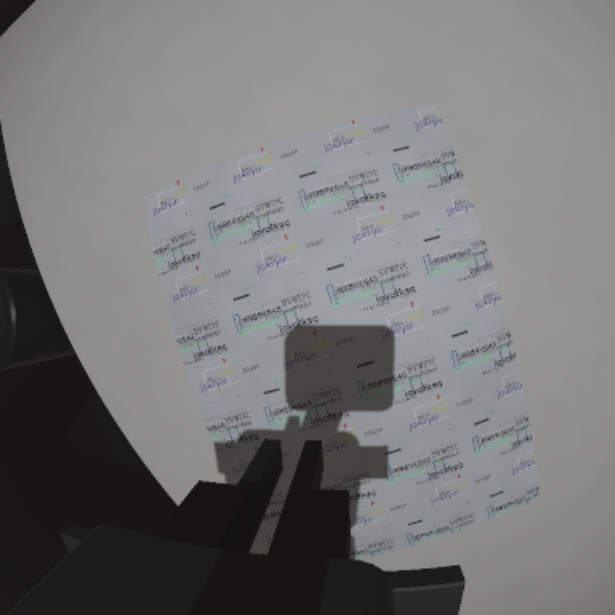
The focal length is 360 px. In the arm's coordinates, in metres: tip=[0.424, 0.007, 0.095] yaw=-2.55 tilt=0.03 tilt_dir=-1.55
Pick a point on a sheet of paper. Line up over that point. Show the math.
Sheet of paper: at (351, 325)
Spot straight below the gripper: (316, 392)
Offset right in the picture ~ 0.022 m
Offset up in the picture ~ 0.042 m
Picture right, in the arm's axes = (cos(yaw), sin(yaw)) = (cos(-2.55), sin(-2.55)) = (-0.830, -0.558)
Picture up, in the arm's axes = (-sin(yaw), cos(yaw)) = (0.558, -0.830)
Move = offset right * picture right + offset up * picture up = 0.022 * (-0.830, -0.558) + 0.042 * (0.558, -0.830) = (0.005, -0.047) m
Goal = tip + move = (0.424, 0.007) + (0.005, -0.047) = (0.429, -0.040) m
Distance to move = sqrt(0.005**2 + (-0.047)**2) = 0.047 m
Lined up already (within 0.02 m)? 0.047 >= 0.02, so no
